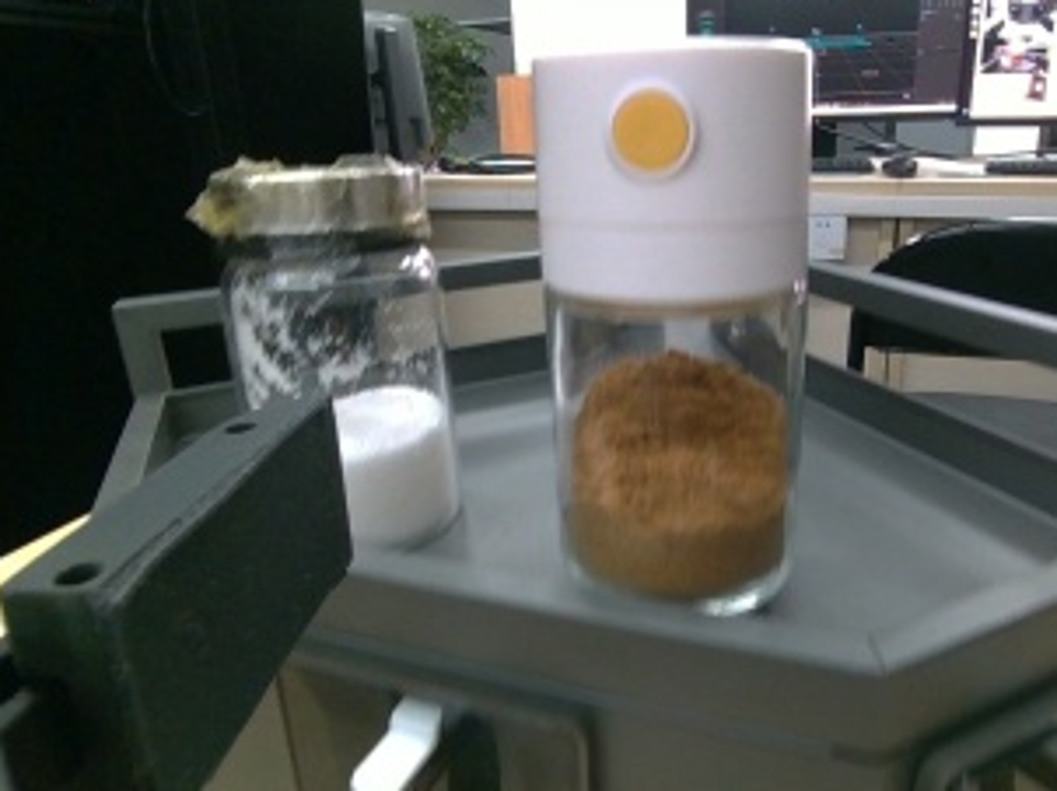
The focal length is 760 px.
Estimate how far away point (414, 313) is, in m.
0.22
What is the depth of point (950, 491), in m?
0.27
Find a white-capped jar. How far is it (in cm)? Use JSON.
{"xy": [673, 124], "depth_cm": 15.3}
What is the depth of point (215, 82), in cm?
137.6
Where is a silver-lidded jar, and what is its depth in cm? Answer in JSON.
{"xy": [330, 299], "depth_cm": 20.7}
